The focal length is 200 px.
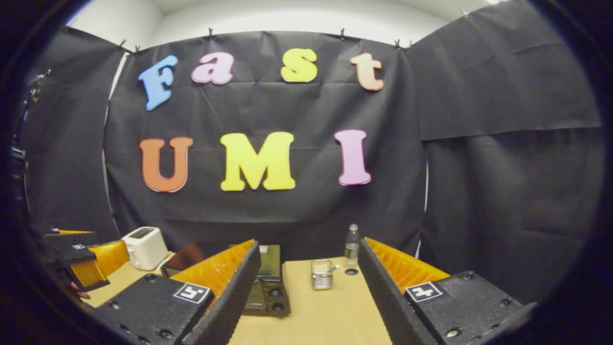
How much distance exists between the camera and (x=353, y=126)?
1008 mm

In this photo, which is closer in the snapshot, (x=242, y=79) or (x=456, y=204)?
(x=456, y=204)

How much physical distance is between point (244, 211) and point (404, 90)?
48.01 inches

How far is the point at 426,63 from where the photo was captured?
900 millimetres

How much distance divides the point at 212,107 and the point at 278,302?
987 millimetres

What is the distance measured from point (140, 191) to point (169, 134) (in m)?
0.37

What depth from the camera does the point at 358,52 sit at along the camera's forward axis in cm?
103.6

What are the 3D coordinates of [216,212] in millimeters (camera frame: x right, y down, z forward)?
(-443, 229, 890)

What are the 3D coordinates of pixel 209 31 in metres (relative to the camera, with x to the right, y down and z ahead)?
(-0.614, -1.000, 0.828)

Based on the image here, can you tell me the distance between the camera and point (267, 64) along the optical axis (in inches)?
37.07

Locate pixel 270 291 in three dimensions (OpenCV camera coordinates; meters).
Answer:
(-0.092, 0.344, 0.416)

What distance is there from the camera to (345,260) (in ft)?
2.60

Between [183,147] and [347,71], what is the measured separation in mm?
1026

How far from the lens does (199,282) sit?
3.18 inches

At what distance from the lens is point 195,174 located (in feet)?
2.87

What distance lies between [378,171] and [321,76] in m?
0.68

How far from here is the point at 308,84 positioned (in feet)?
3.22

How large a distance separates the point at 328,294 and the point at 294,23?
169.9 centimetres

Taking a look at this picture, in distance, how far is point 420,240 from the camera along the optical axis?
1.03 meters

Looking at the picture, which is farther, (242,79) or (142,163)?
(242,79)
